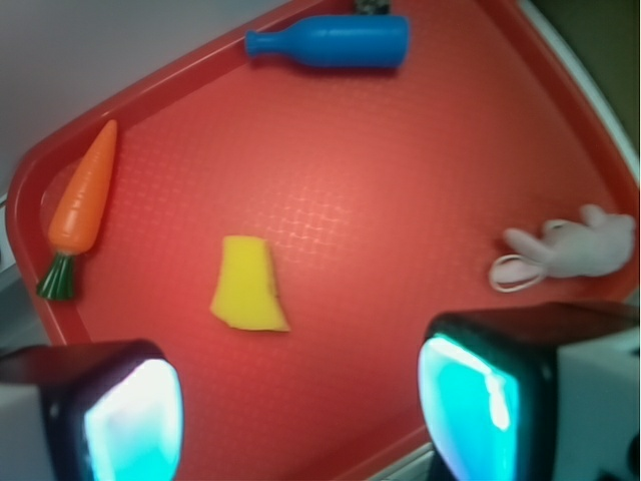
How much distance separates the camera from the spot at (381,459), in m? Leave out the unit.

0.202

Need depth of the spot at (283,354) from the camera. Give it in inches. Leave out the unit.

8.6

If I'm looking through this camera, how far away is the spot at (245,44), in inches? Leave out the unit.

8.9

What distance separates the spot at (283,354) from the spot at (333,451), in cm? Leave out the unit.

7.2

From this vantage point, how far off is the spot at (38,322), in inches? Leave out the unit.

8.7

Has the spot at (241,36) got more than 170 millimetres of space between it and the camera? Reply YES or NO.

YES

